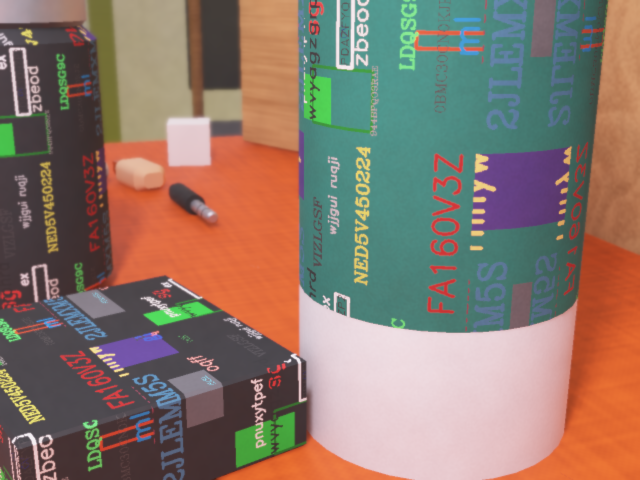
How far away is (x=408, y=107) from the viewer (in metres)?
0.178

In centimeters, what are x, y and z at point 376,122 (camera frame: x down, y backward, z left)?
(-2.6, -18.2, -1.3)

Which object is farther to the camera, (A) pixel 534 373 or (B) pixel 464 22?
(A) pixel 534 373

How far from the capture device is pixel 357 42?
18.0 cm

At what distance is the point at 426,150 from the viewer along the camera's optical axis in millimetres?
179

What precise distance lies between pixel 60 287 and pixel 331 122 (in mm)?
157

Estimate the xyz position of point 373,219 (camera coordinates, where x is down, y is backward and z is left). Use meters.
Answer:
(-0.005, -0.189, -0.012)

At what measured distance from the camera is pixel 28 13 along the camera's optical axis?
0.910 ft

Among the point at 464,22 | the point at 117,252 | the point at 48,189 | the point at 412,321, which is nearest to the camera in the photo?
the point at 464,22

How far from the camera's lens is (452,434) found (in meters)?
0.199

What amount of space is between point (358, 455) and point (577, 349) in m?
0.106

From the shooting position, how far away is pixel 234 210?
45.4 cm

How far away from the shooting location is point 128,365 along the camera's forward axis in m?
0.206

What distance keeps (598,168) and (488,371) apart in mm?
237

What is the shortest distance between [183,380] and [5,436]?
1.65 inches

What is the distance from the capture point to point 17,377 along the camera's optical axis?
0.199 meters

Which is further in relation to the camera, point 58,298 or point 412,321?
point 58,298
